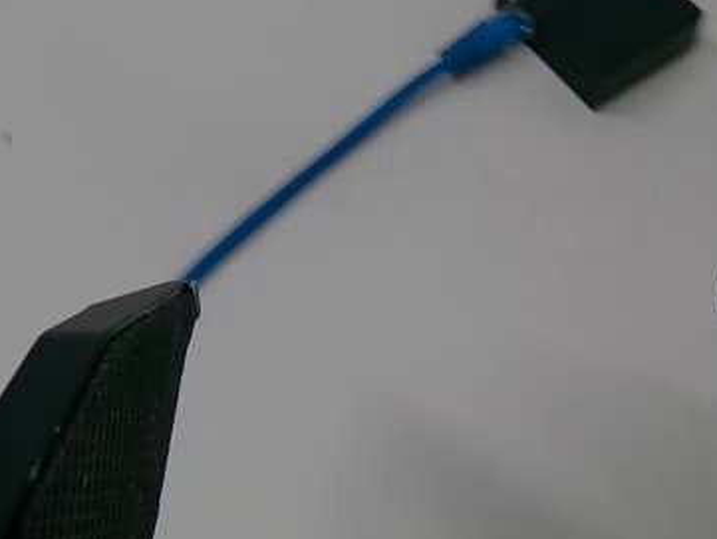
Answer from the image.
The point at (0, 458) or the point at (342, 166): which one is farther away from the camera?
The point at (342, 166)
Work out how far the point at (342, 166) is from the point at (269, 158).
Approx. 1.0 inches
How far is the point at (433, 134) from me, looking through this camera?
Approx. 10.1 inches
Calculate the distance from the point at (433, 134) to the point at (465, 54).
Approx. 1.1 inches
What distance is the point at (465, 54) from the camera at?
Approx. 9.7 inches
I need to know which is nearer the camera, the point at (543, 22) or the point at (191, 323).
The point at (191, 323)
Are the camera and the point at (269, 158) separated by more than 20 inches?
Nope
